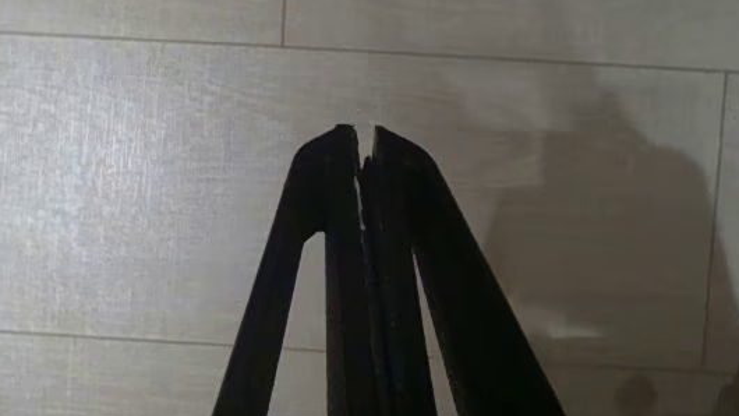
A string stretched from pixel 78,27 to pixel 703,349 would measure 0.459 meters.
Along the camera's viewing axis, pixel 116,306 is 0.588 meters out.
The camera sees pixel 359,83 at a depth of 0.592 meters.
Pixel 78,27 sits 0.575 meters from the camera.
